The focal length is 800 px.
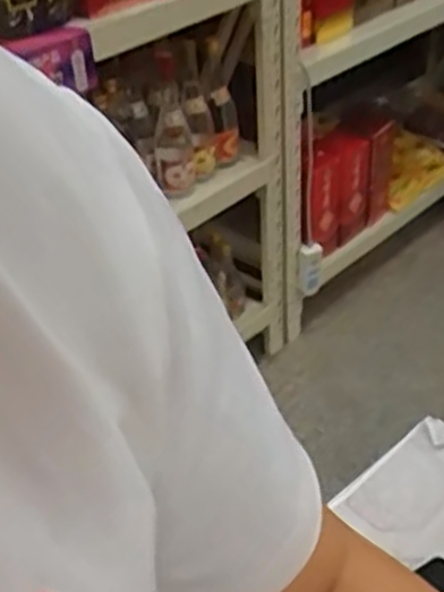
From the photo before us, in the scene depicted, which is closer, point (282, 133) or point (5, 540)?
point (5, 540)

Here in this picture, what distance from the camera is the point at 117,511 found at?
198 millimetres

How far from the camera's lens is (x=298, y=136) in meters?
1.731

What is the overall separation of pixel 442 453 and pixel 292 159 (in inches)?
45.55

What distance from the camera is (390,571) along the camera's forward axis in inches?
13.96

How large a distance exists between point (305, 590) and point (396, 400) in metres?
1.519

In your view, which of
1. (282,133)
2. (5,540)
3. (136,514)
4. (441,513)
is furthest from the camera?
(282,133)

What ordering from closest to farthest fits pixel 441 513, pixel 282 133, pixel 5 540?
pixel 5 540 < pixel 441 513 < pixel 282 133

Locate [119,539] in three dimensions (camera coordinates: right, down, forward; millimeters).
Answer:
(-26, 61, 198)

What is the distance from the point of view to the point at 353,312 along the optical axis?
2009 millimetres

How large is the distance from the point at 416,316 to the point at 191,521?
5.976ft

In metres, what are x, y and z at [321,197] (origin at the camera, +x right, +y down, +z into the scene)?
(0.234, -0.229, 1.899)

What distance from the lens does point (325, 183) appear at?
1887mm

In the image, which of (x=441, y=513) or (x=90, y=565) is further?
(x=441, y=513)

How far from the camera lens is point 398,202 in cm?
226.6

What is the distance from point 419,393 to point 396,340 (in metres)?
0.166

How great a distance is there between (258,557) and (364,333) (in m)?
1.657

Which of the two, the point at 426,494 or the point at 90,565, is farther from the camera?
the point at 426,494

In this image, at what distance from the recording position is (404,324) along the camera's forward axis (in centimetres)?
197.9

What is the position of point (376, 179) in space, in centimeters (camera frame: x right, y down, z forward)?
(39.1, -29.2, 204.0)

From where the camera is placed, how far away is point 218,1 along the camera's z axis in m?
1.470

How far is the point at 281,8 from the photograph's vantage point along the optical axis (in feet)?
4.864

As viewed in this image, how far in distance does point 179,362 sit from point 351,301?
73.28 inches
